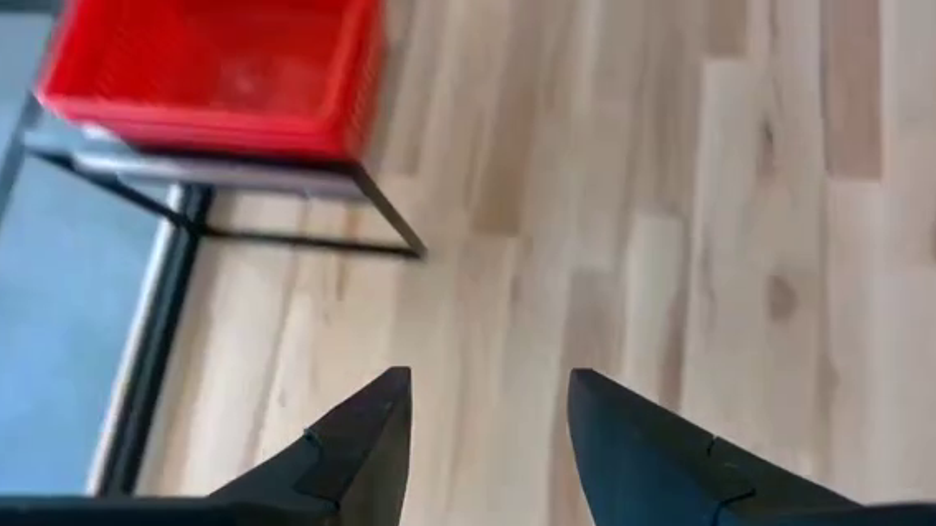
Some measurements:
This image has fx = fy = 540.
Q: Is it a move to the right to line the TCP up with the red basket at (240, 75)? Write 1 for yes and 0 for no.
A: 0
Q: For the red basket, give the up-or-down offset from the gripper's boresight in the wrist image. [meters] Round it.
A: Up by 0.07 metres
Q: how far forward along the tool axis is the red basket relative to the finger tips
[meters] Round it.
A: 0.25 metres
